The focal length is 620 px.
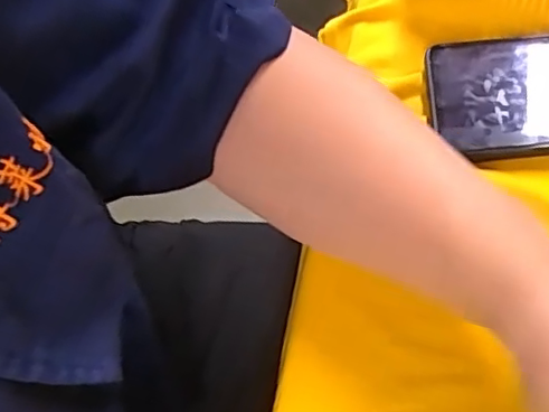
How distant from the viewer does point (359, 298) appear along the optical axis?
0.298m

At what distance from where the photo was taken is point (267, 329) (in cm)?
46.5

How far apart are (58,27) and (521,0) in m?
0.270

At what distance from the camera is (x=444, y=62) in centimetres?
34.6

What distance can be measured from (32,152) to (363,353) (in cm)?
15.8

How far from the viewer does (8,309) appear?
22.7 cm

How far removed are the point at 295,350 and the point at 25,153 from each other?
143mm

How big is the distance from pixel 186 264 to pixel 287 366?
223mm

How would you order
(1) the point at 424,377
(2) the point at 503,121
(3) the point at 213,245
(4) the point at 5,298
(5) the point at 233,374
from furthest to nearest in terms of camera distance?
1. (3) the point at 213,245
2. (5) the point at 233,374
3. (2) the point at 503,121
4. (1) the point at 424,377
5. (4) the point at 5,298

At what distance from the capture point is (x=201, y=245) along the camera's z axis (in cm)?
52.2

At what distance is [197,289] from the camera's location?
19.20 inches

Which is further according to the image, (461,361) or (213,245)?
(213,245)

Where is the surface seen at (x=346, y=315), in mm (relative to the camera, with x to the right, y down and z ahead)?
(35, 51, 296)

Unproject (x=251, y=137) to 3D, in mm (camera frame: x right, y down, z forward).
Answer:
(-8, -30, 275)

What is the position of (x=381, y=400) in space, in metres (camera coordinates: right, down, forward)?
(0.048, 0.086, 0.276)

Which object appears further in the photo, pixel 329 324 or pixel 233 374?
pixel 233 374

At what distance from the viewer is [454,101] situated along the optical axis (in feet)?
1.096

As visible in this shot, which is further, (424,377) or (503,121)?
(503,121)

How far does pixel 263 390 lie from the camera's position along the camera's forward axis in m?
0.449

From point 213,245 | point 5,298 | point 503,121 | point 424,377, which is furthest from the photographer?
point 213,245

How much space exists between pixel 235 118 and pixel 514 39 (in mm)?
177

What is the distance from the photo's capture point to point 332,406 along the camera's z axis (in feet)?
0.916

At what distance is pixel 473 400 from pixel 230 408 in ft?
0.707
